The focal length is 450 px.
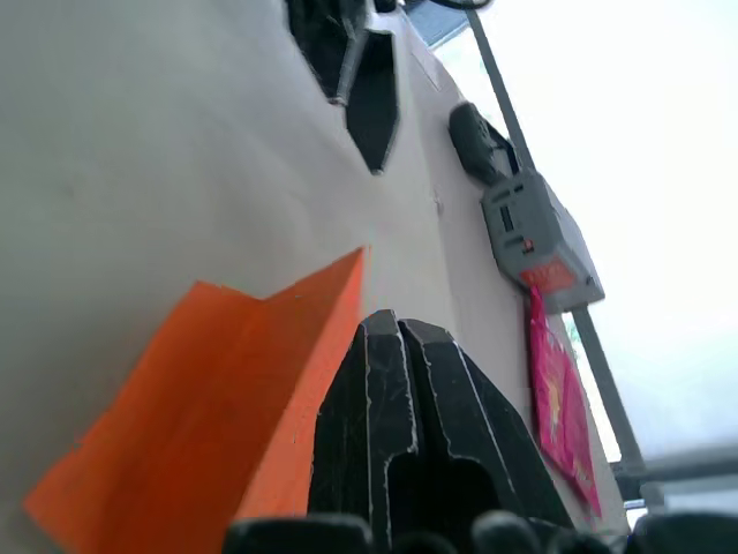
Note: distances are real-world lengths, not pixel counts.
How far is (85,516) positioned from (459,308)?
322 mm

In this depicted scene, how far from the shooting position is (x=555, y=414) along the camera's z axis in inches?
18.36

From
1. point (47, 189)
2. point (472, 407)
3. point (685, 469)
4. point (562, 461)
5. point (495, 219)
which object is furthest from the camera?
point (685, 469)

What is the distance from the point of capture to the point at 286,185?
0.24 meters

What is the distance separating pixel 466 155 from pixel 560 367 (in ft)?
0.96

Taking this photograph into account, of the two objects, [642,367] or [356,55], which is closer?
[356,55]

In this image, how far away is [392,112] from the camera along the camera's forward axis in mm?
223

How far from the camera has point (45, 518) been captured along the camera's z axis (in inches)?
4.13

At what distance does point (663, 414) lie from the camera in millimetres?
779

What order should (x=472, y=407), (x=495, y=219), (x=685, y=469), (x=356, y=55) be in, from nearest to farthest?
(x=472, y=407)
(x=356, y=55)
(x=495, y=219)
(x=685, y=469)

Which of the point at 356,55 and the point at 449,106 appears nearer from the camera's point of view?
the point at 356,55

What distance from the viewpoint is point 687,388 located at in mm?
774

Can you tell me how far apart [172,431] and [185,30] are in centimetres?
18.6

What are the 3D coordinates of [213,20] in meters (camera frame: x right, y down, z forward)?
(-0.084, -0.135, 0.239)

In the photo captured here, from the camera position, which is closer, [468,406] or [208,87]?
[468,406]

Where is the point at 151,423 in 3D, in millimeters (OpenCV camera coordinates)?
(-64, 43, 131)

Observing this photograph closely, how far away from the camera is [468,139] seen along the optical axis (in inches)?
23.28

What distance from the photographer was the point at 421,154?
0.47m

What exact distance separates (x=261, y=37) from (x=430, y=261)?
20.7cm

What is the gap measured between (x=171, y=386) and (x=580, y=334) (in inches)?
34.86

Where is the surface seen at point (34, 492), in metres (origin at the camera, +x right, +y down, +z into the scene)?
(-0.079, 0.051, 0.105)

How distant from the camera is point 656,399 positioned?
791 millimetres

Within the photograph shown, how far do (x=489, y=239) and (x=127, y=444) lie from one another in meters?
0.51
